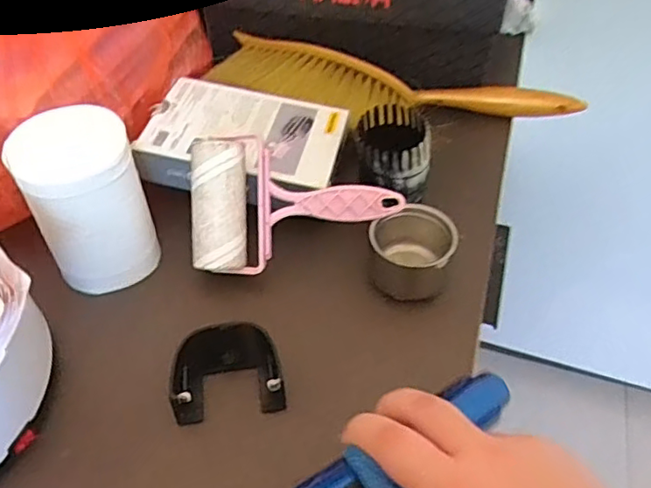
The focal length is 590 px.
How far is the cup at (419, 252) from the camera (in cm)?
46.7
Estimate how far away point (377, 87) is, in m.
0.580
